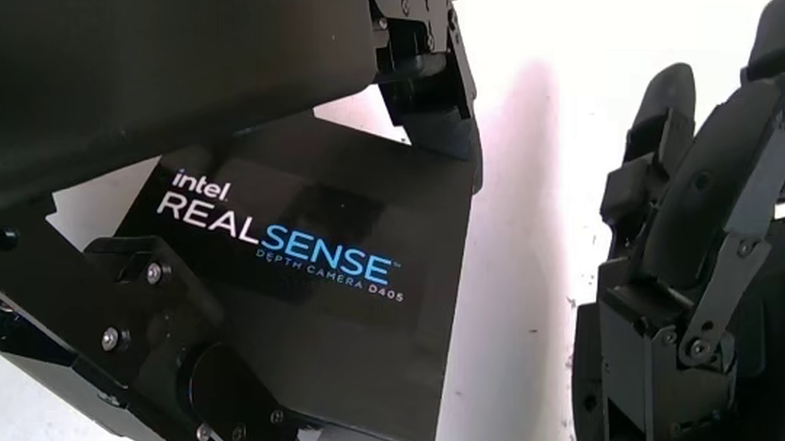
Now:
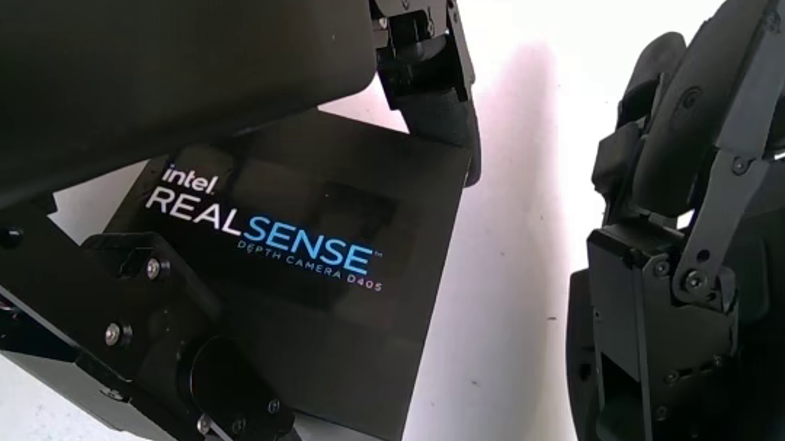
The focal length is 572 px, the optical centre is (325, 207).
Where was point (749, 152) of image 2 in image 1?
[754, 234]
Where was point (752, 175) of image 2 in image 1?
[755, 256]
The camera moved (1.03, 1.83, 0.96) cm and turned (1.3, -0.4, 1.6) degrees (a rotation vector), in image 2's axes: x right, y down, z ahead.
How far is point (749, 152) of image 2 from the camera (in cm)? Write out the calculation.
In image 1: (754, 234)
Lens distortion: small
Without the rotation = (754, 234) rotated by (-1.3, 0.4, -1.6) degrees = (762, 235)
Shift in y = 235 - 152 = 83 px
Pixels from centre = 235 - 207 = 28 px
Depth = (focal length * move down - pixels from centre * move ahead) / shift = (572 * 1.83 - 28 * 0.96) / 83 = (1046.76 - 26.88) / 83 = 1019.88 / 83 = 12.3 cm
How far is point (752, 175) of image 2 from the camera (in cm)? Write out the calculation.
In image 1: (755, 256)
Lens distortion: small
Without the rotation = (755, 256) rotated by (-1.3, 0.4, -1.6) degrees = (764, 257)
Shift in y = 257 - 175 = 82 px
Pixels from centre = 257 - 207 = 50 px
Depth = (focal length * move down - pixels from centre * move ahead) / shift = (572 * 1.83 - 50 * 0.96) / 82 = (1046.76 - 48) / 82 = 998.76 / 82 = 12.2 cm
